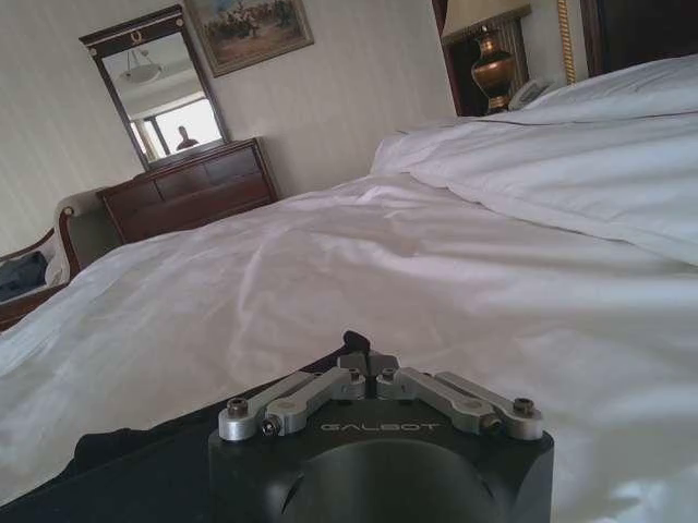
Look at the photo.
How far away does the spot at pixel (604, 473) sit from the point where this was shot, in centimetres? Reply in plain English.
Its depth is about 23 centimetres.

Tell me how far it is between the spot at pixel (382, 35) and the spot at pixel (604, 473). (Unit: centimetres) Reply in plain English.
About 355 centimetres.

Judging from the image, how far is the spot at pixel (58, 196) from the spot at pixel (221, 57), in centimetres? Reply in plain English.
168 centimetres or so.

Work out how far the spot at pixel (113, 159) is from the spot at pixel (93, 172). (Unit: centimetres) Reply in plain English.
Roughly 20 centimetres in a straight line.

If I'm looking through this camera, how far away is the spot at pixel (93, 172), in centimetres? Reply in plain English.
About 330 centimetres.

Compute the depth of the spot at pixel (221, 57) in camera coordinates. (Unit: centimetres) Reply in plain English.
Depth: 316 centimetres.

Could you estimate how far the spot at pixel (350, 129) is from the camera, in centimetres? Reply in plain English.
I'd say 342 centimetres.

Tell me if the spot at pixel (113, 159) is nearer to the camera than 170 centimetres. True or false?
False.

